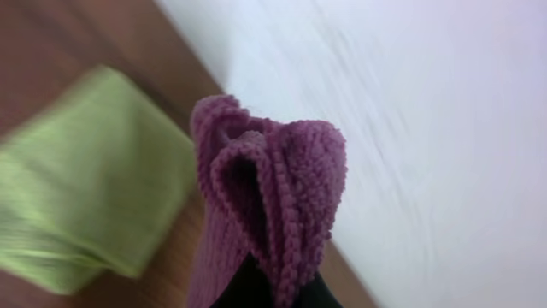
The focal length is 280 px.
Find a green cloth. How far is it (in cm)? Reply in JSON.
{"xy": [97, 162], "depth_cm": 21.1}
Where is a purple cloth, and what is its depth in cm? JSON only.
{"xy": [276, 213], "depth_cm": 7.4}
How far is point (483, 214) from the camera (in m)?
0.37
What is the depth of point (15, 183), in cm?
17.7
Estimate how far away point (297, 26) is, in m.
0.29
